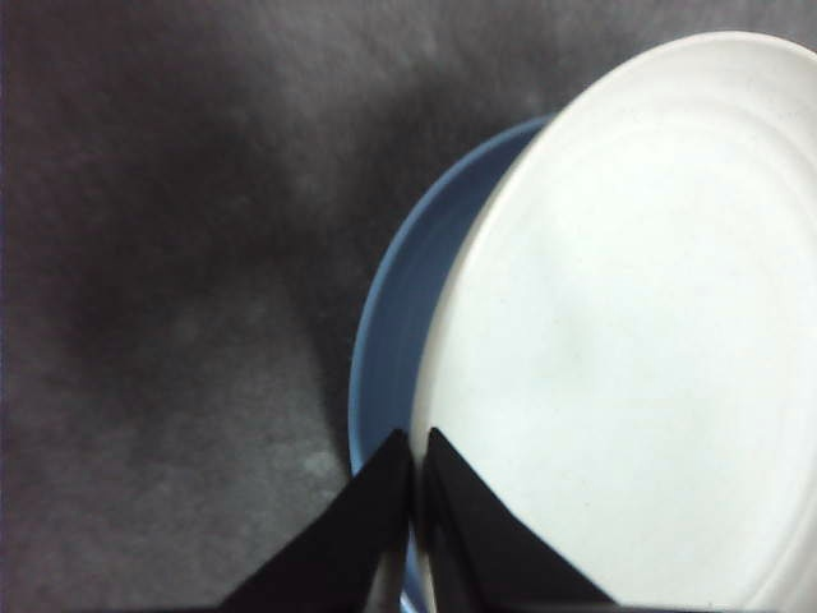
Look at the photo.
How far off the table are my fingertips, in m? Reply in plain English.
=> The fingertips are 0.068 m off the table.
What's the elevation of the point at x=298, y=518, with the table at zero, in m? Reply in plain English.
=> The point at x=298, y=518 is 0.000 m above the table.
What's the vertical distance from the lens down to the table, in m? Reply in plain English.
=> The camera is 0.185 m above the table.
